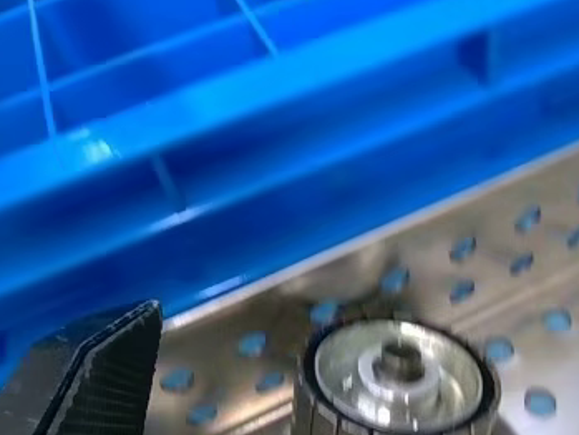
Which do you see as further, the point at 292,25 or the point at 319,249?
the point at 292,25

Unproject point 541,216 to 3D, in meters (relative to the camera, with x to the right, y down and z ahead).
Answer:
(0.050, 0.000, 0.128)

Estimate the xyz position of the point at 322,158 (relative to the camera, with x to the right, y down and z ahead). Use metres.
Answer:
(0.006, -0.011, 0.126)

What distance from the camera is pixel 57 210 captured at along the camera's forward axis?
0.12m

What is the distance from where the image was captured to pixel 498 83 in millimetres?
132

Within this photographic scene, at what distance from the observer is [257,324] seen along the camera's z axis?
11.9cm

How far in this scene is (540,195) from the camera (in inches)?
4.90

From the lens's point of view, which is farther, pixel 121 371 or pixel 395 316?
pixel 395 316

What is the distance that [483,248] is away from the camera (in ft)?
0.42

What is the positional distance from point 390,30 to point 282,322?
5.8 cm

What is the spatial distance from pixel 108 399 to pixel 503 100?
102 millimetres

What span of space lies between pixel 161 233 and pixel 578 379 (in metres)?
0.09

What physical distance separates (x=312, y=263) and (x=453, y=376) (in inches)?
1.23

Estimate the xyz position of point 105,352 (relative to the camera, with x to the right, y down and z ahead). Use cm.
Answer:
(-2.3, 1.7, 8.0)

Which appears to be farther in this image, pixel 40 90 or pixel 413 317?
pixel 40 90

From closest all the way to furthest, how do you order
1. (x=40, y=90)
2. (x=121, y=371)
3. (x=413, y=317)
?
(x=121, y=371) → (x=413, y=317) → (x=40, y=90)

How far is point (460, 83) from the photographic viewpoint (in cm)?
13.0

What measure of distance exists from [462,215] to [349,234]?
30 mm

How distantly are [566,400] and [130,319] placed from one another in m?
0.09

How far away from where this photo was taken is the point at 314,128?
124 mm

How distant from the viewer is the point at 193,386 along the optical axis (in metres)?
0.12

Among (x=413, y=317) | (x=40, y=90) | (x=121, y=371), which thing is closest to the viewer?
(x=121, y=371)

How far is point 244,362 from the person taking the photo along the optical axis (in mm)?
123
